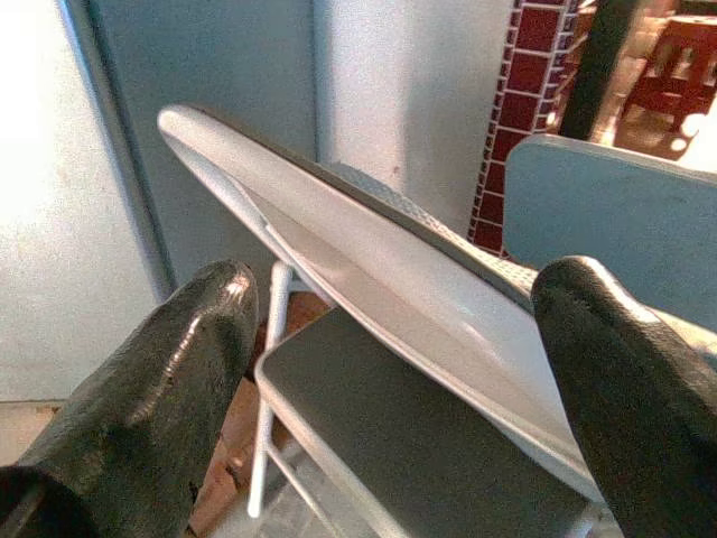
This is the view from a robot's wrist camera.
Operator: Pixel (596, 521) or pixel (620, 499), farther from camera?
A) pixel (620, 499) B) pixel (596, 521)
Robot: B
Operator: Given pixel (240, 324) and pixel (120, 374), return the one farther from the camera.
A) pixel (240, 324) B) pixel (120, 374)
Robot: A
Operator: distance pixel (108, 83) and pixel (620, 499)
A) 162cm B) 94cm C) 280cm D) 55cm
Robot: D
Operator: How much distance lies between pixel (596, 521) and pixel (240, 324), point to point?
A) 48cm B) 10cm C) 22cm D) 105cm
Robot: A
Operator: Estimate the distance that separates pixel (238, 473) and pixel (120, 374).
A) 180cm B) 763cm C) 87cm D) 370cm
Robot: C
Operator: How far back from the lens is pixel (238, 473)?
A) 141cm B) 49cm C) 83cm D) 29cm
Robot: C
